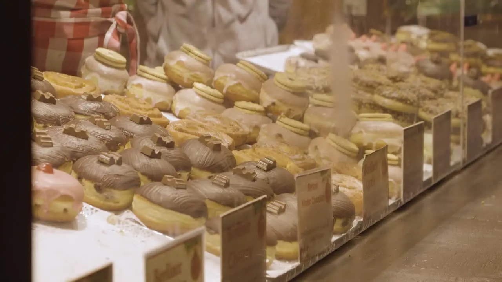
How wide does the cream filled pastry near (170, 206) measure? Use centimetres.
Something like 9.0 cm.
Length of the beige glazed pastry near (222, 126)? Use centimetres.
Roughly 8.9 cm.
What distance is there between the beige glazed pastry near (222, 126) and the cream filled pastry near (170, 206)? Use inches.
Just about 10.4 in.
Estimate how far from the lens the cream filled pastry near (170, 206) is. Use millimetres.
It's 1170 mm away.
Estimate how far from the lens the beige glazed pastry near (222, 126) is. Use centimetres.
140.8 cm.
